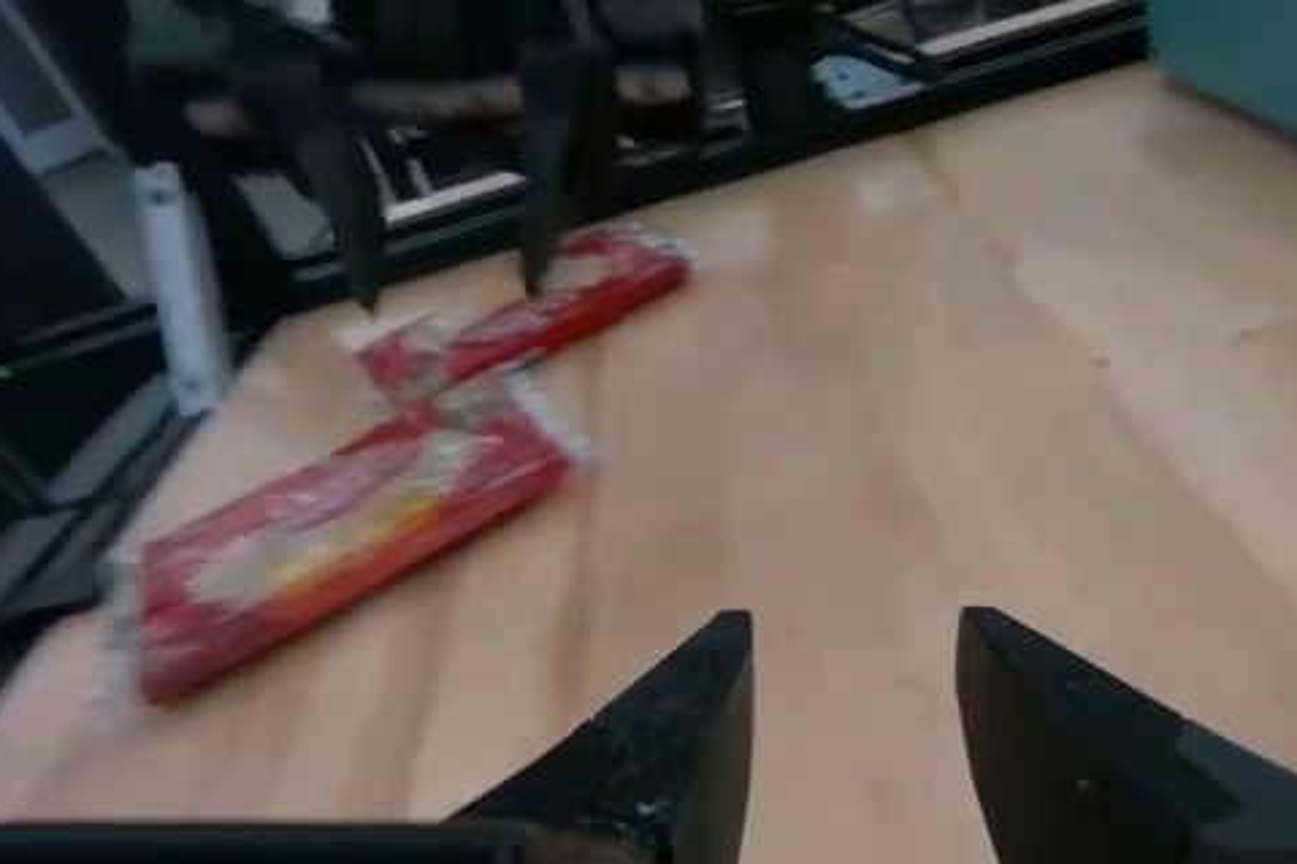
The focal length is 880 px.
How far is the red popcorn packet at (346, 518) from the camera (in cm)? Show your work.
True size: about 18.1 cm
Edge pixels: (115, 648), (541, 410)
Size in the image = sqrt((541 - 115)^2 + (648 - 410)^2) = 488 px
Depth = focal length * true size / size in the image = 880 * 18.1 / 488 = 32.6 cm
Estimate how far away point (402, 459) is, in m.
0.356
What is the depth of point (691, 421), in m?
0.346
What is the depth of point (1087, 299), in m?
0.340
